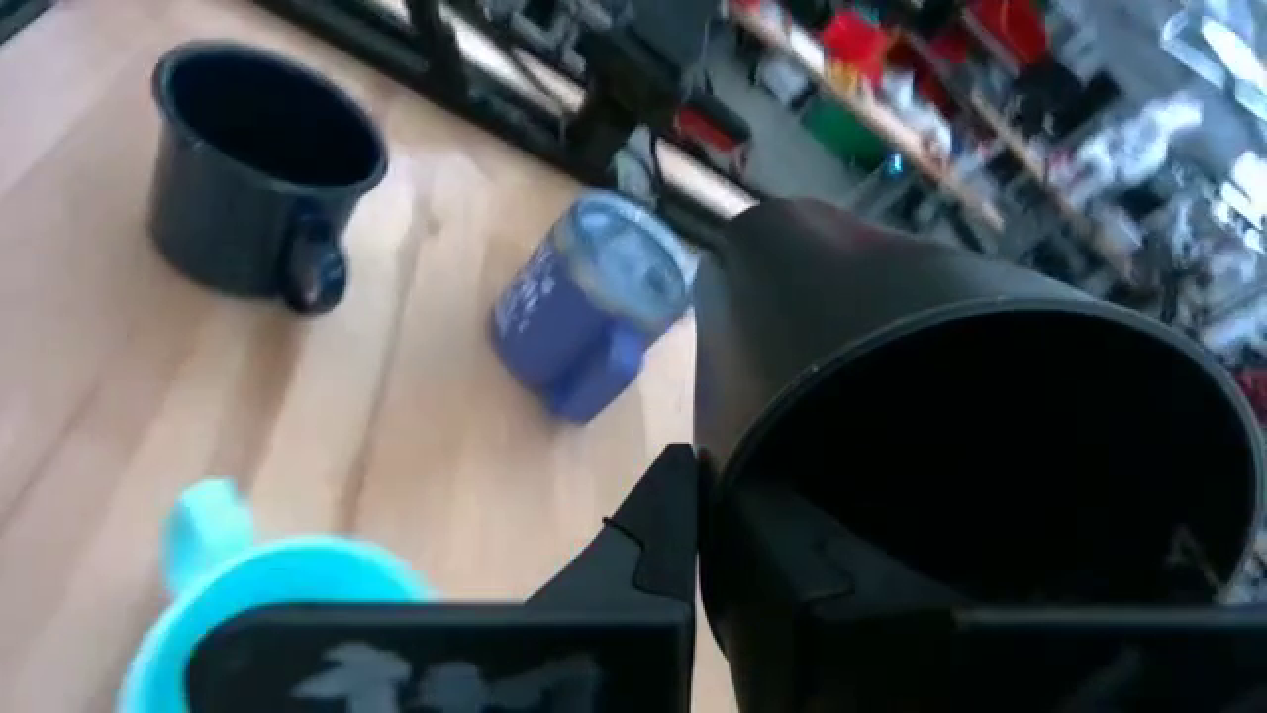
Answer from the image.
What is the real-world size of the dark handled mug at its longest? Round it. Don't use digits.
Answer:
twelve centimetres
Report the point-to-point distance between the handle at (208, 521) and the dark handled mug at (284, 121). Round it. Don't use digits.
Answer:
twenty-three centimetres
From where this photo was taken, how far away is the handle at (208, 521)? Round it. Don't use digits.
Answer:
twenty centimetres
